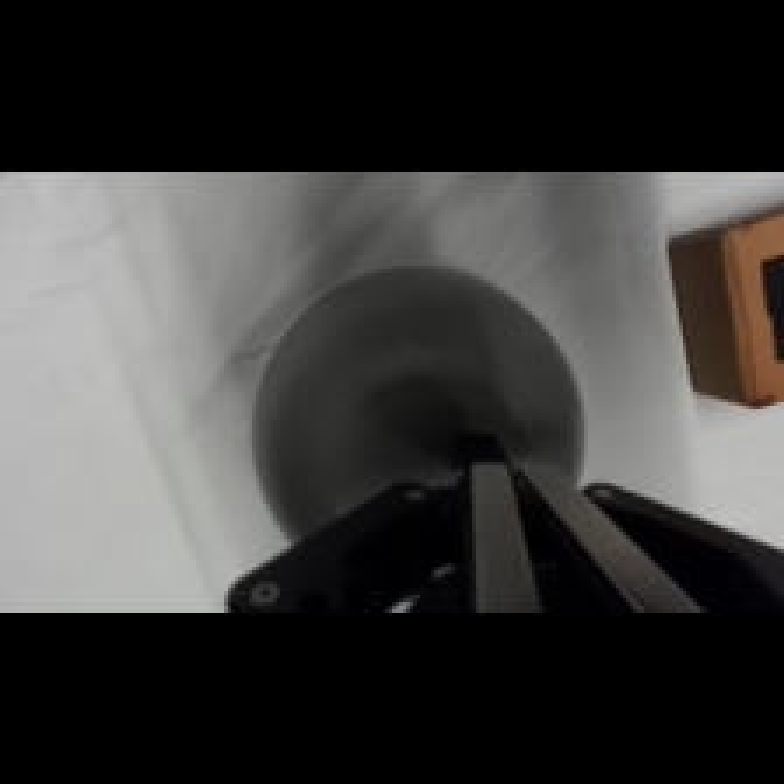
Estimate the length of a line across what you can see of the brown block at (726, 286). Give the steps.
True size: about 8.7 cm
Edge pixels: (726, 225), (726, 400)
Size in pixels = 400 - 225 = 175 px
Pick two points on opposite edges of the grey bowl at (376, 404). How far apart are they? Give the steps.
True size: about 15.5 cm
Edge pixels: (253, 424), (565, 358)
Size in pixels = sqrt((565 - 253)^2 + (424 - 358)^2) = 319 px
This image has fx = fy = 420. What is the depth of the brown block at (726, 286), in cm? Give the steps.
Distance from the camera = focal length * true size / size in pixels = 420 * 8.7 / 175 = 20.9 cm
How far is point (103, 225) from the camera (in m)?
0.207
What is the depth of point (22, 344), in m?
0.216
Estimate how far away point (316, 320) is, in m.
0.207
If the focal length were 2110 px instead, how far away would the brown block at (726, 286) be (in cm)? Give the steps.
Distance from the camera = focal length * true size / size in pixels = 2110 * 8.7 / 175 = 104.9 cm
